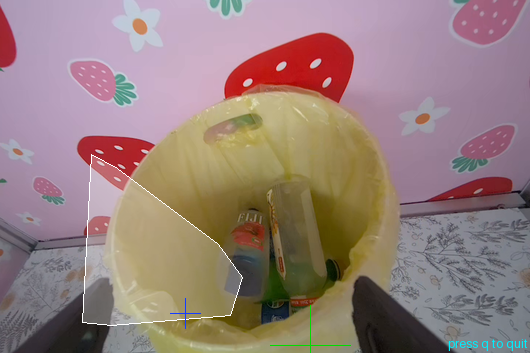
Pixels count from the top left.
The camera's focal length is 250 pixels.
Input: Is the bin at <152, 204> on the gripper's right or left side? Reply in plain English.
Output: The bin at <152, 204> is positioned to the gripper's left.
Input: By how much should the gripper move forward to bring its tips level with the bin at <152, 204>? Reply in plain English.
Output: The gripper's remaining advance to be level with the bin at <152, 204> is 0.186m.
